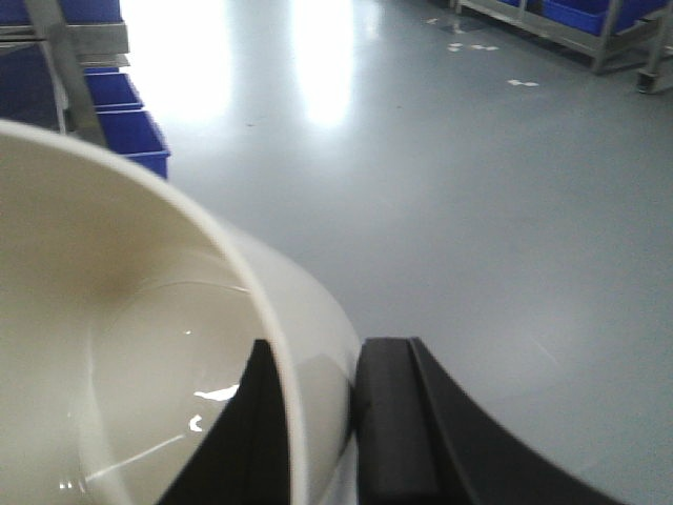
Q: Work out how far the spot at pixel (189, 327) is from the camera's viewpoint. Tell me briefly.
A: The distance from the camera to the spot at pixel (189, 327) is 16.8 centimeters.
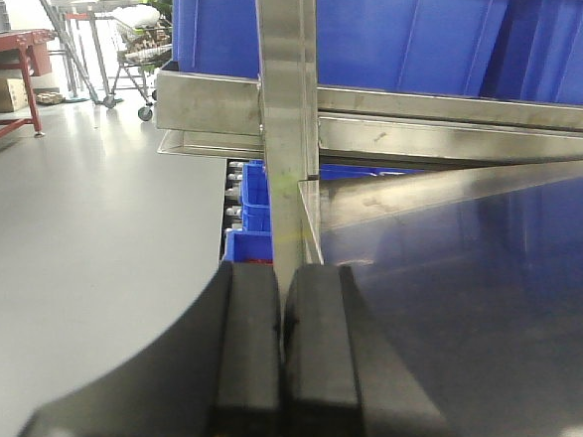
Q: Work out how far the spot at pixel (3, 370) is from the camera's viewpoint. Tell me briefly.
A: The distance from the camera to the spot at pixel (3, 370) is 134.2 centimeters.
